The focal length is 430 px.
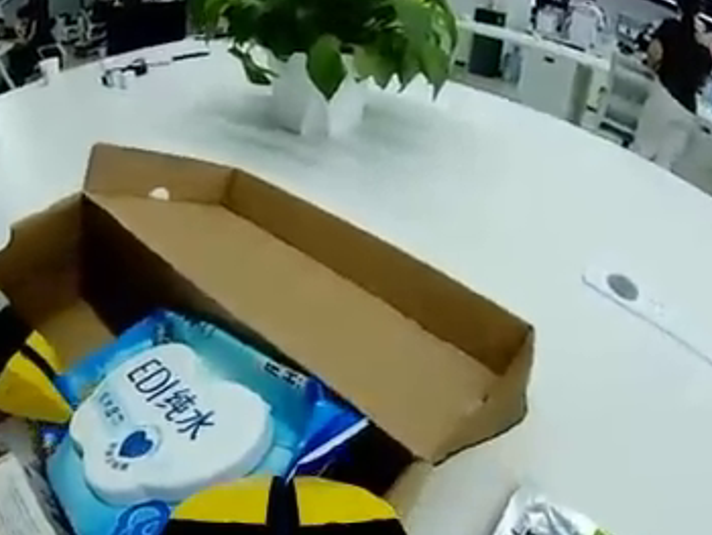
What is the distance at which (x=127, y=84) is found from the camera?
0.86 meters

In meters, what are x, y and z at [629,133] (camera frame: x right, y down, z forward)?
(1.877, -0.900, 2.362)

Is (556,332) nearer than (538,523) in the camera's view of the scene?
No

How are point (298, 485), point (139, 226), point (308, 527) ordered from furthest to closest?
1. point (139, 226)
2. point (298, 485)
3. point (308, 527)

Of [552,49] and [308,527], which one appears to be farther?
[552,49]

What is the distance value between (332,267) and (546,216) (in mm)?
294

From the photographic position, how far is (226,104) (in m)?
0.72

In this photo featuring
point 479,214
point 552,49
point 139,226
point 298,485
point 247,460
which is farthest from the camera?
point 552,49

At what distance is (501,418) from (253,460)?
3.60 inches

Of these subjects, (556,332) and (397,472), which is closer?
(397,472)

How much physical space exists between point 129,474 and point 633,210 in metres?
0.67

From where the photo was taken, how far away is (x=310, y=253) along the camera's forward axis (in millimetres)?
350

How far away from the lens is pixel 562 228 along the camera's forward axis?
463 millimetres

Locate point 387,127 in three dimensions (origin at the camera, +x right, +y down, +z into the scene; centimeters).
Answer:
(5.5, -22.3, 65.9)

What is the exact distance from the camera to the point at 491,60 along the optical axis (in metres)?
4.43

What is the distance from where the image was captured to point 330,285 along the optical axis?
1.000 ft

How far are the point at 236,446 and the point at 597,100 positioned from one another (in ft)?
11.34

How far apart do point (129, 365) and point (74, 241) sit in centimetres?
15.0

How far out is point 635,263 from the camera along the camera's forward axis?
1.400 ft

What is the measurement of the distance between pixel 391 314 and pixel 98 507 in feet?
0.74

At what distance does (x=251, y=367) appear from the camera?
0.549 ft

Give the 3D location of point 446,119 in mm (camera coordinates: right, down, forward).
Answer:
(169, -265, 729)

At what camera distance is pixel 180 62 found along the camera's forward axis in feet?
3.55
